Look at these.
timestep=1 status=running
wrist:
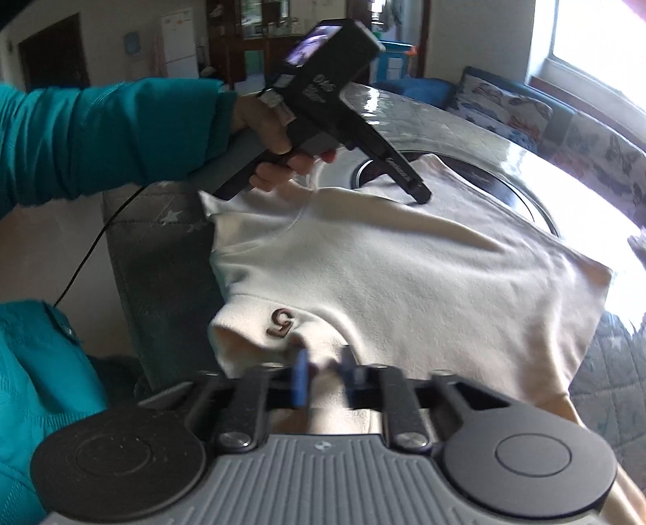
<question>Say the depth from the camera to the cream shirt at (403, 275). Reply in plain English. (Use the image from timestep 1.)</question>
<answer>The camera is 0.227 m from the cream shirt at (403, 275).</answer>
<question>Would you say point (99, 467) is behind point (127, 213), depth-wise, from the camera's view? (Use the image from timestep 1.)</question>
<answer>No</answer>
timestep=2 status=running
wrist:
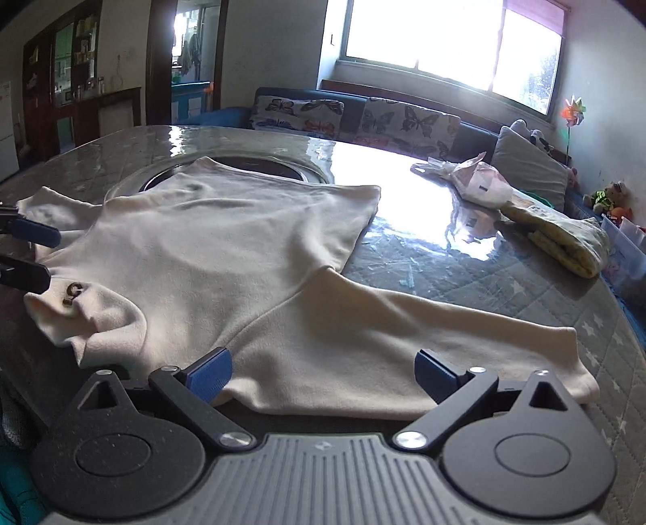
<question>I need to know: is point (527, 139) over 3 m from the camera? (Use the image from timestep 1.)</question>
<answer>No</answer>
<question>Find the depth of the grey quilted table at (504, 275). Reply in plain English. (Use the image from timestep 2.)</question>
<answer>Roughly 0.280 m from the viewpoint.</answer>
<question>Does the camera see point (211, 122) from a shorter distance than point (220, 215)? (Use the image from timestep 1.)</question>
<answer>Yes</answer>
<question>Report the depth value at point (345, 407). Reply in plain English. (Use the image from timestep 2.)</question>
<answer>0.143 m from the camera.</answer>
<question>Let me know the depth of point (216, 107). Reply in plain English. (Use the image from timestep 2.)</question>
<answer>About 2.047 m.</answer>
